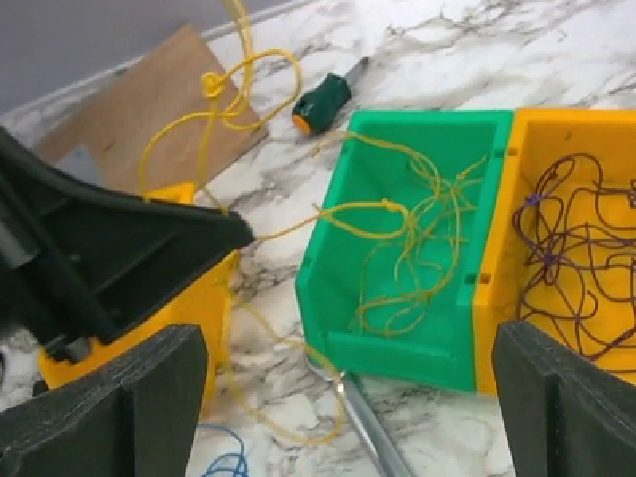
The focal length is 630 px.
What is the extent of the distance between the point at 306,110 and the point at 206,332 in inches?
8.32

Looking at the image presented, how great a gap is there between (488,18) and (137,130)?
1.233 feet

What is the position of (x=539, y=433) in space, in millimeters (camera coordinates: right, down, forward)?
(41, 36, 111)

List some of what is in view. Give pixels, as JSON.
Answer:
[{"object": "green bin", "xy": [384, 334]}]

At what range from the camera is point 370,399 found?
44.0 cm

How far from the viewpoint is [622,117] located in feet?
1.202

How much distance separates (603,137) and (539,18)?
20.3cm

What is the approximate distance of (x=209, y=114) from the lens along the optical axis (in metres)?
0.637

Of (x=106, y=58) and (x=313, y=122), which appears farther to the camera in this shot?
(x=106, y=58)

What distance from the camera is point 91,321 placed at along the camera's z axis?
0.272 m

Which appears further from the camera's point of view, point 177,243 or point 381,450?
point 381,450

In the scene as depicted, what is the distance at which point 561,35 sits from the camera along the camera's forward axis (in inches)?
20.32

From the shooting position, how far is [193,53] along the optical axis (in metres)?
0.706

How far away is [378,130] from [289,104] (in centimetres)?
19.0

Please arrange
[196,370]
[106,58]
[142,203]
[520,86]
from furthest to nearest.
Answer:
[106,58] → [520,86] → [142,203] → [196,370]

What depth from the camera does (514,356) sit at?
0.430 feet

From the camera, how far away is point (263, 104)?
63.8 centimetres

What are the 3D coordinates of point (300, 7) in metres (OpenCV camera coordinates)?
(-0.018, -0.250, 0.687)
